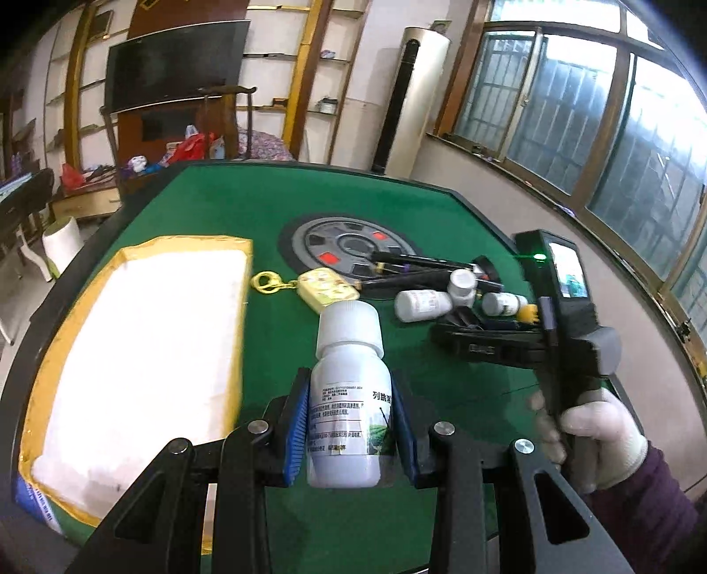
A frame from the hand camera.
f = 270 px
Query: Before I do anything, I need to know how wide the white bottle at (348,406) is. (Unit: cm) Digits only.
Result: 3.1
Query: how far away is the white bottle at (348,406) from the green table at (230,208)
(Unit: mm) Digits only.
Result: 455
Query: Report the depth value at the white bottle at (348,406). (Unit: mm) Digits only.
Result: 87
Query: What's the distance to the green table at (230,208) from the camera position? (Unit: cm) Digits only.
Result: 43.3
